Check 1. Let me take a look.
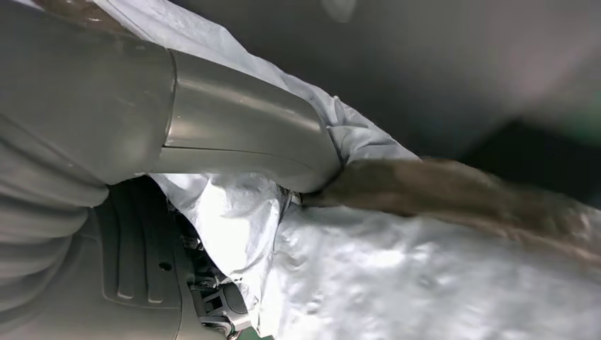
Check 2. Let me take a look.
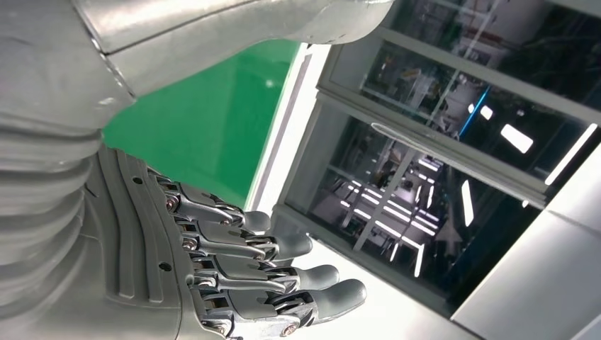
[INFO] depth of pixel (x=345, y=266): 280.3 centimeters
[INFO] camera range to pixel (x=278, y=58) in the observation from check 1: 19.4 centimeters
